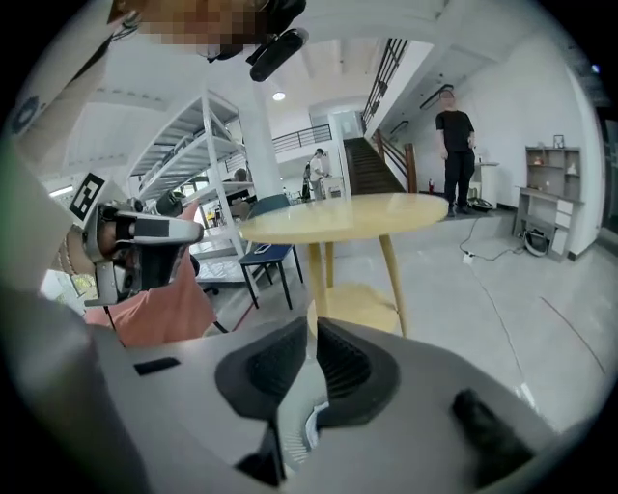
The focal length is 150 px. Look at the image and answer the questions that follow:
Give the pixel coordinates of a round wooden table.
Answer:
(348, 217)

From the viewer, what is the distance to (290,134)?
5.840m

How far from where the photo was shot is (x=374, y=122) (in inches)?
151.99

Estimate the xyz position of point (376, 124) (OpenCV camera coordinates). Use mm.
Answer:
(2160, -4112, 3817)

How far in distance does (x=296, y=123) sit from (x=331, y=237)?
8007 millimetres

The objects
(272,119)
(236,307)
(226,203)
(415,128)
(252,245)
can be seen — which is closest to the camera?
(226,203)

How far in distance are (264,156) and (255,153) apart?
0.346 feet

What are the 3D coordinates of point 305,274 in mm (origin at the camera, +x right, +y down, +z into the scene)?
(-68, 294, 1500)

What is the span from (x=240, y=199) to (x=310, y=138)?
5.984 meters

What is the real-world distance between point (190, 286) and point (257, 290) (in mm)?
849

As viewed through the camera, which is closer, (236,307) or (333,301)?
(333,301)

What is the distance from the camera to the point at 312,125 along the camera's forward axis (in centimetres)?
562.6

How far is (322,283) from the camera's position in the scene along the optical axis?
0.394 m

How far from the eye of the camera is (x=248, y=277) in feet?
3.595

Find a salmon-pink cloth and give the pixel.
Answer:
(159, 300)

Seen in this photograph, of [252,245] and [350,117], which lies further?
[350,117]

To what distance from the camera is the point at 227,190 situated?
138.5 cm

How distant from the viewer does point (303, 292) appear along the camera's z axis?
1237mm

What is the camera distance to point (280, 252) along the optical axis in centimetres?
101.3
